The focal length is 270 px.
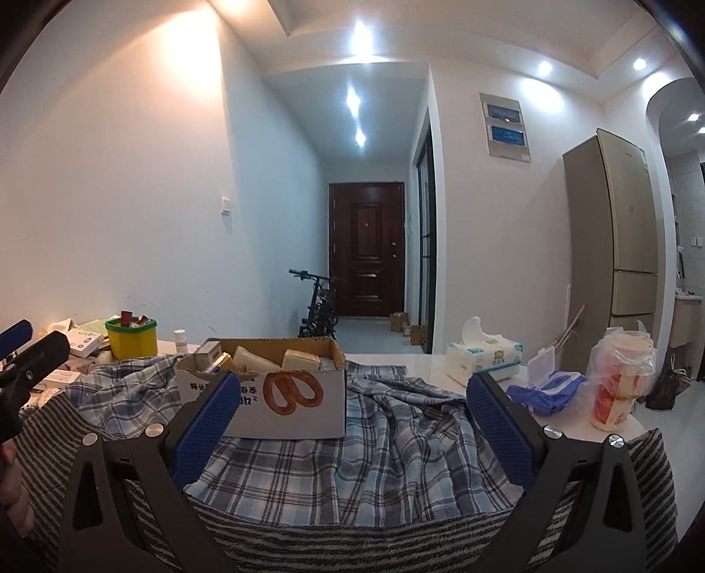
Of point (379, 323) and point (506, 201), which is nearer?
point (506, 201)

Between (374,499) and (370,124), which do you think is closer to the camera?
(374,499)

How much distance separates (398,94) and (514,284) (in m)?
1.833

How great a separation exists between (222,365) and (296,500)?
0.207 m

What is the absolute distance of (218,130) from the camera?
46.48 inches

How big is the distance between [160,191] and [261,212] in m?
1.047

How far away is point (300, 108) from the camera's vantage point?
2174 millimetres

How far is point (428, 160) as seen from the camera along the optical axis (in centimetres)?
244.2

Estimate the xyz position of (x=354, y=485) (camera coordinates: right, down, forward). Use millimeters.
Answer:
(3, 188, 218)

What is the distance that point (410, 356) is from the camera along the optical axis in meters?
0.613

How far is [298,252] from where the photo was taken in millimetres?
2822

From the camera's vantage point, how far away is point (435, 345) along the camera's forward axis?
177.8cm

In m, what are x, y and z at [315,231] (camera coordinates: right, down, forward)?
(-0.474, -0.839, 3.505)

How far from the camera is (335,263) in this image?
14.275 ft

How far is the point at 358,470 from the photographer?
243 mm

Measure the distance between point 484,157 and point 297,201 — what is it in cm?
190.8

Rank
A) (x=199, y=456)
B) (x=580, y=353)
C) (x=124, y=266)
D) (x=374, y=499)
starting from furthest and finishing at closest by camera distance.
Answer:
1. (x=580, y=353)
2. (x=124, y=266)
3. (x=374, y=499)
4. (x=199, y=456)

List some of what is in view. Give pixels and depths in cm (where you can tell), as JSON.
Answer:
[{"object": "clear case", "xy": [542, 367]}, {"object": "blue plaid cloth", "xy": [397, 445], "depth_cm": 27.1}, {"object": "tissue pack", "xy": [483, 355], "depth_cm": 42.4}, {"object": "open cardboard box", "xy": [282, 397], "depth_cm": 28.4}, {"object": "bagged cup", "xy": [621, 384]}, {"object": "yellow tub", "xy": [131, 337], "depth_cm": 44.8}]
